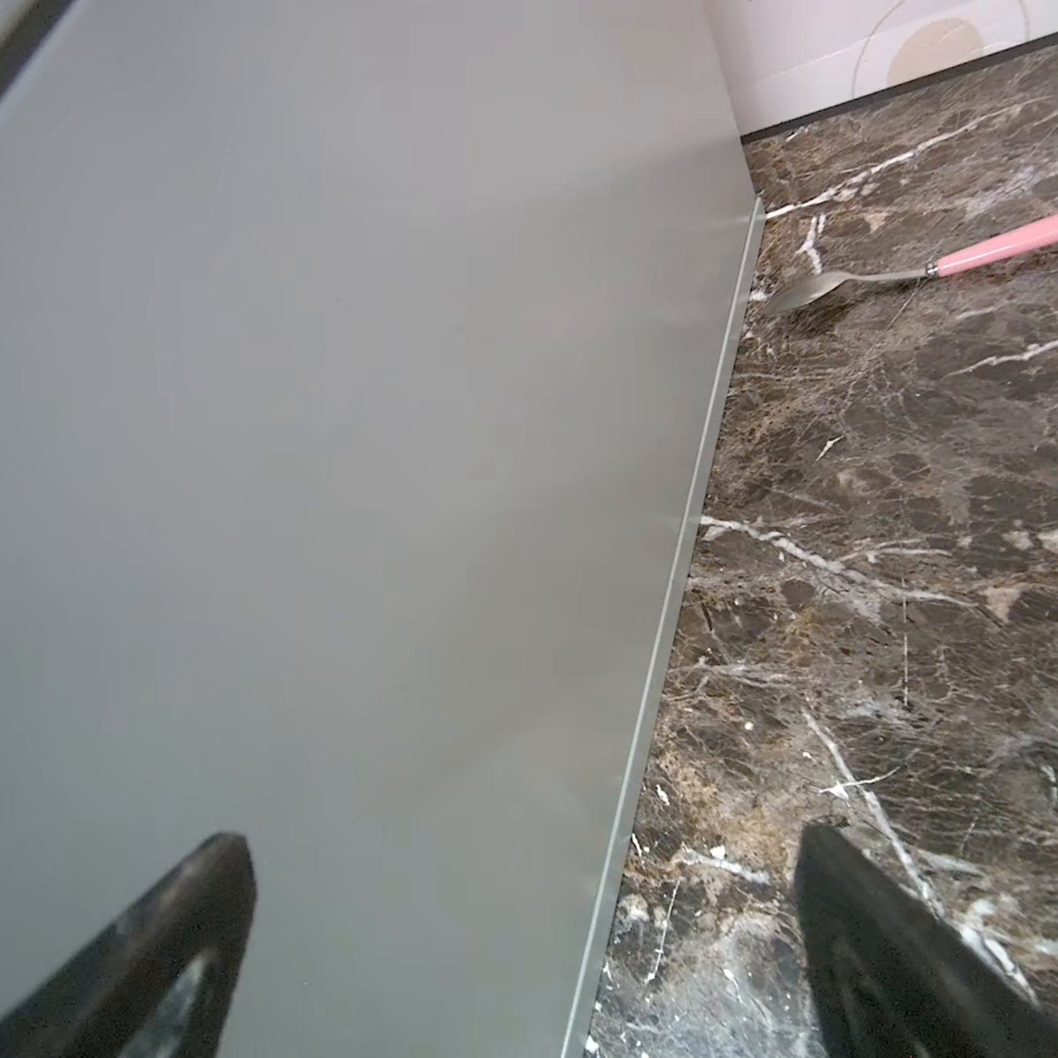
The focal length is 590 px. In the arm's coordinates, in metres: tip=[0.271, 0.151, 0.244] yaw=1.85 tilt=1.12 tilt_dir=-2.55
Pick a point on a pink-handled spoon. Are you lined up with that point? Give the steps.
Pink-handled spoon: at (960, 255)
Going straight down, the gripper lands at: (798, 895)
Gap right in the image ≈ 0.159 m
Gap up in the image ≈ 0.288 m
Image right, in the arm's axes = (cos(yaw), sin(yaw)) = (cos(1.85), sin(1.85)) = (-0.276, 0.961)
Image up, in the arm's axes = (-sin(yaw), cos(yaw)) = (-0.961, -0.276)
Move = gap right × image right + gap up × image up = 0.159 × (-0.276, 0.961) + 0.288 × (-0.961, -0.276) = (-0.321, 0.073) m
Goal = tip + move = (0.271, 0.151) + (-0.321, 0.073) = (-0.050, 0.224) m
Distance to move = √((-0.321)² + 0.073²) = 0.329 m
Lined up (within 0.02 m)? 0.329 ≥ 0.02, so no
